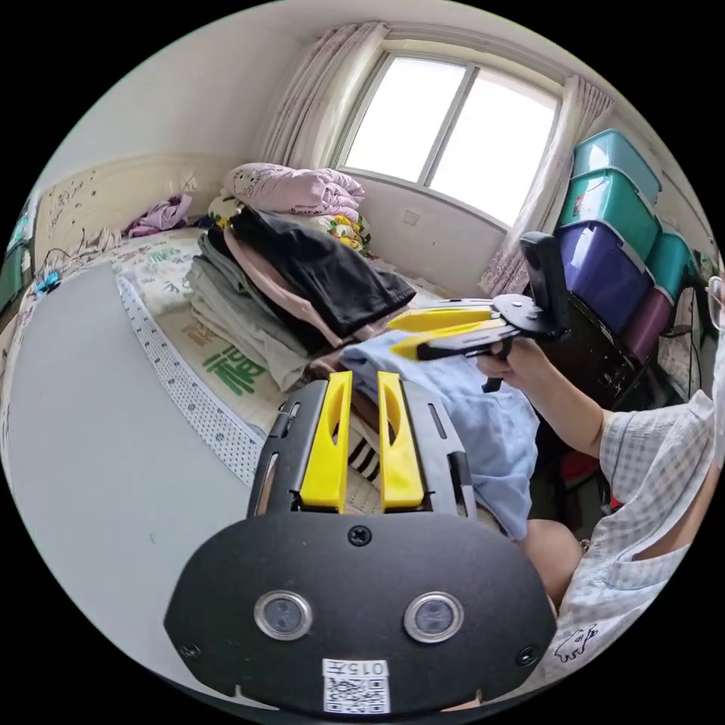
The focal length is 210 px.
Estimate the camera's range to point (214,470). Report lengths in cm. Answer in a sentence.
Point (214,470) appears at a camera distance of 18 centimetres.
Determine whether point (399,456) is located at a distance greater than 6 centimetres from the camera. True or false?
true
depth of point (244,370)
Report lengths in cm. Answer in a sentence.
Point (244,370) is at a depth of 31 centimetres.
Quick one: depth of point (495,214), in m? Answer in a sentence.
Point (495,214) sits 1.08 metres from the camera.
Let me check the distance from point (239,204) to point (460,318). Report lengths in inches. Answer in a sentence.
Taking depth into account, point (239,204) and point (460,318) are 57 inches apart.
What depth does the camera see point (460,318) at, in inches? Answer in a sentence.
The range from the camera to point (460,318) is 8 inches.
